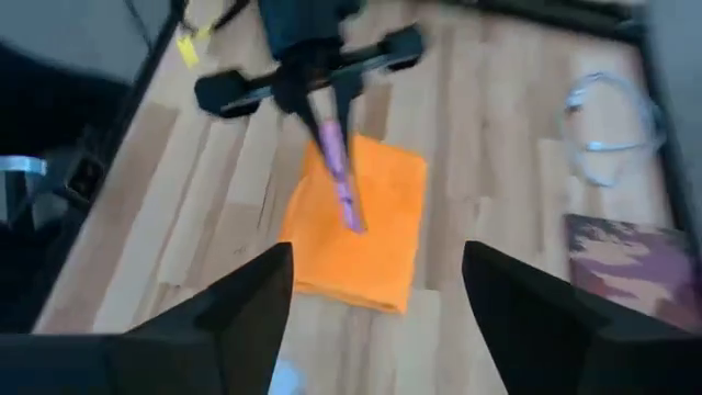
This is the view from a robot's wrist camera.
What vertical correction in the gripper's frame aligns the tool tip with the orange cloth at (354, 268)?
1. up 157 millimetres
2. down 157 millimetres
2
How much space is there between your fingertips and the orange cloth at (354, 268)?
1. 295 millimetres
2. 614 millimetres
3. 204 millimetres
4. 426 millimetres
1
